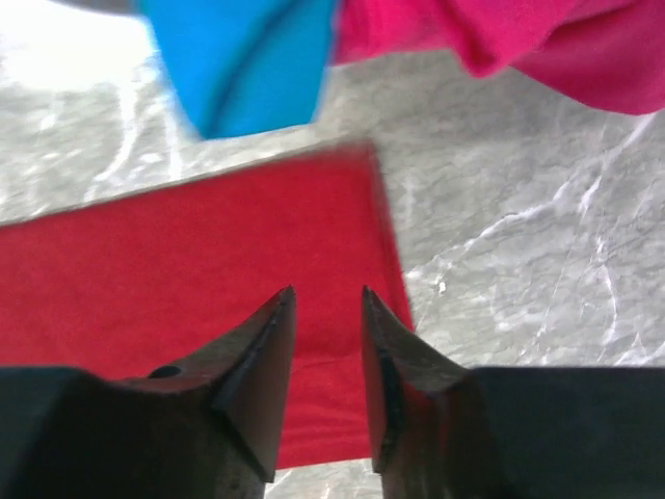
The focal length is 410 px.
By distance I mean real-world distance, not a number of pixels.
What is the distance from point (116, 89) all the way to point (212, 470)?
0.186 meters

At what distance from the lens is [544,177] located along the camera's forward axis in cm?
21.0

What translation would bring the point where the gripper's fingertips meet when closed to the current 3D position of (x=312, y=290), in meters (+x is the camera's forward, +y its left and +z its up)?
(0.094, 0.012, -0.007)

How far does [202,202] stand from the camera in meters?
0.216

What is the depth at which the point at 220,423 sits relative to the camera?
2.31 inches

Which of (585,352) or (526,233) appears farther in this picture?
(585,352)

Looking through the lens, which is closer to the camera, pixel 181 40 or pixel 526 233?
pixel 181 40

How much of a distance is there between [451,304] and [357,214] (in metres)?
0.084

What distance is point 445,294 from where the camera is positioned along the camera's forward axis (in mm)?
247

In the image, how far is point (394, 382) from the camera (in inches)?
2.77

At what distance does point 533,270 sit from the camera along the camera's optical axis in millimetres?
239

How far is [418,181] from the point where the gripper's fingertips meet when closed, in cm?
9.3

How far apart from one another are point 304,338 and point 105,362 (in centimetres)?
13.8

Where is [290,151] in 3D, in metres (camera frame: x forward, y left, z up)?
(0.203, 0.025, 0.048)

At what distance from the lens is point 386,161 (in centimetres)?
20.6

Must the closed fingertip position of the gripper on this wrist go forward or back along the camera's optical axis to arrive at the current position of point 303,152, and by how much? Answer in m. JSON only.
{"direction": "forward", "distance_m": 0.054}

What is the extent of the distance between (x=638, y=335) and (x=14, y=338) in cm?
40.6

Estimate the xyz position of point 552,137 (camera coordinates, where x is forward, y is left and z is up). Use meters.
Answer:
(0.200, -0.104, 0.054)

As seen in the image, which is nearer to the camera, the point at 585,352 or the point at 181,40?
the point at 181,40

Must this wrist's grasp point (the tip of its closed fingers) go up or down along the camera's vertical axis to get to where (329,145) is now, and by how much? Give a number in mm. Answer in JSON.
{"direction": "up", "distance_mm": 69}

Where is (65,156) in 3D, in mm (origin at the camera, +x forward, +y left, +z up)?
(205, 139, 46)

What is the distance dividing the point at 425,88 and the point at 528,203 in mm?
84

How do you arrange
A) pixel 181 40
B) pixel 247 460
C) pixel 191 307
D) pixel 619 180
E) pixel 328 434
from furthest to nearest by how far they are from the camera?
pixel 328 434
pixel 191 307
pixel 619 180
pixel 181 40
pixel 247 460

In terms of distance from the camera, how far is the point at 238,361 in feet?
0.271

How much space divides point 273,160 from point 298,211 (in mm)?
30

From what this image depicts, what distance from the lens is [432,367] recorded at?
0.258 feet

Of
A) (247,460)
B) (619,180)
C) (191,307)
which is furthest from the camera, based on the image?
(191,307)
